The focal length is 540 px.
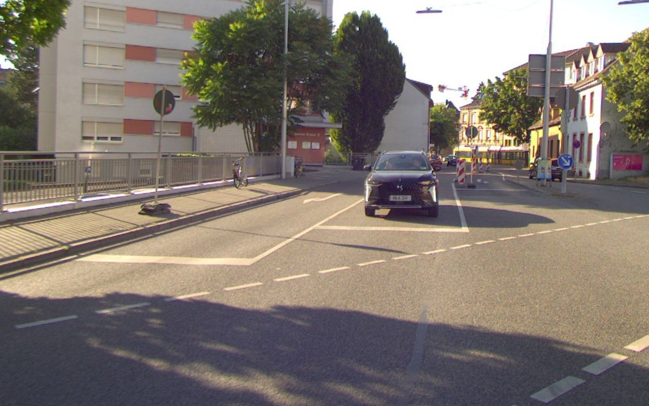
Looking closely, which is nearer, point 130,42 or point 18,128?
point 130,42

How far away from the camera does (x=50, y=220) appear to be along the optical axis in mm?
11135

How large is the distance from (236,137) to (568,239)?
117 ft

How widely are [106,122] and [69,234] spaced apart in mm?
34096

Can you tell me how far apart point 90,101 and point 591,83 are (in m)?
38.1

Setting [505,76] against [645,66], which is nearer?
[645,66]

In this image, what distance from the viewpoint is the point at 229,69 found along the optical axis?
28.5 metres

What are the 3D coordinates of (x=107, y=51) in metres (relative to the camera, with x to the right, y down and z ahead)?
(-16.40, -11.00, 40.42)

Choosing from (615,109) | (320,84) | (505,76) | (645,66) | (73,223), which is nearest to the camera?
(73,223)

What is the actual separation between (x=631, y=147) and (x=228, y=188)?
30.8m

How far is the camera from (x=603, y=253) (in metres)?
8.24

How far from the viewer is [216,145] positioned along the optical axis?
4239 cm

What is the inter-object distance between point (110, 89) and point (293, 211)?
3158 cm

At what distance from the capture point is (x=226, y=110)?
91.8 ft

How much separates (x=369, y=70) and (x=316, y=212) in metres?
42.9

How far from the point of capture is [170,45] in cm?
4188

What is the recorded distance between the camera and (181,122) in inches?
1689

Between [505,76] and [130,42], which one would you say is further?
[505,76]

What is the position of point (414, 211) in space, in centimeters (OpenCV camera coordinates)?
(238, 21, 1411)

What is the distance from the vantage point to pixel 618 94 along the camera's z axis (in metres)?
34.8

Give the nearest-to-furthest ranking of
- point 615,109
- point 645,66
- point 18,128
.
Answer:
point 645,66 < point 615,109 < point 18,128

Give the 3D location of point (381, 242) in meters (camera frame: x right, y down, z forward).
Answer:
(0.99, 0.64, 9.34)

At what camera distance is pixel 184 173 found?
728 inches
